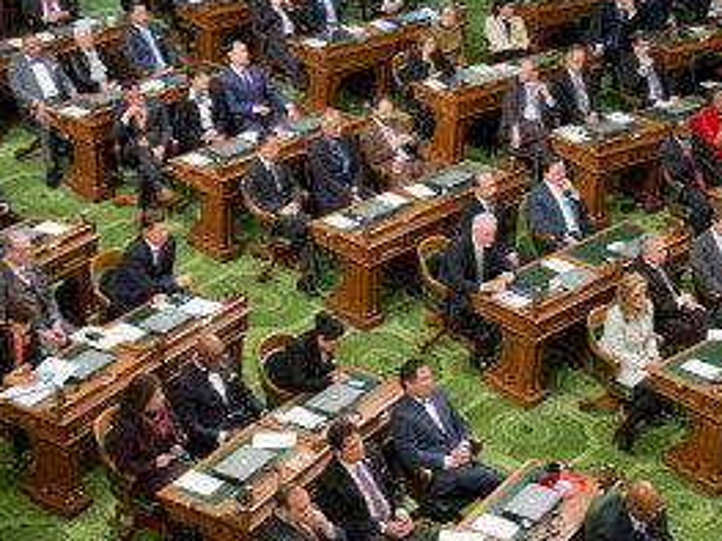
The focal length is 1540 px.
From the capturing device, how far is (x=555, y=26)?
15.9 meters

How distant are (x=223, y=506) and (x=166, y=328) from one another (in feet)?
6.06

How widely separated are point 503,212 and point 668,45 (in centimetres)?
422

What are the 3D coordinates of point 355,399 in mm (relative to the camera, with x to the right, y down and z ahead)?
(-30, 717, 8574)

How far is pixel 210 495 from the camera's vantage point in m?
7.72

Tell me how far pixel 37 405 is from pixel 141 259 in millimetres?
1628

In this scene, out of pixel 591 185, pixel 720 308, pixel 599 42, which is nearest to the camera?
pixel 720 308

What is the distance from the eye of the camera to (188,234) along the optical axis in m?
12.0

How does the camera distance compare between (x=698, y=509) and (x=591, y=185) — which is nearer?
(x=698, y=509)

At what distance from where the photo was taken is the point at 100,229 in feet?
39.6

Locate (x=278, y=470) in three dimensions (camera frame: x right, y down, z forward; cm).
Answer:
(-42, 103, 790)

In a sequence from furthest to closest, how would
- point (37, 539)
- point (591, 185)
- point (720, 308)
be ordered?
point (591, 185), point (720, 308), point (37, 539)

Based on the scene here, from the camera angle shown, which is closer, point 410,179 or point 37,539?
point 37,539

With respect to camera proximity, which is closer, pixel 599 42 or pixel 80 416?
pixel 80 416

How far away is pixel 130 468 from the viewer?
26.4 ft

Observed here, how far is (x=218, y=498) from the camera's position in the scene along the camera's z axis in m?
7.71

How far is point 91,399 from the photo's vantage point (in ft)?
28.0

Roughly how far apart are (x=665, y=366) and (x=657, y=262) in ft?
3.67

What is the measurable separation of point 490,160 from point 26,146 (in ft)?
13.2

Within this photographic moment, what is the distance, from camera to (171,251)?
9.97 metres

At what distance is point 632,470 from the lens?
9287 mm

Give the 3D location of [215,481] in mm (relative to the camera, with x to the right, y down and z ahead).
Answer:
(-737, 1071, 7832)

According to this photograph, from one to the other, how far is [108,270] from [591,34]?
673 centimetres
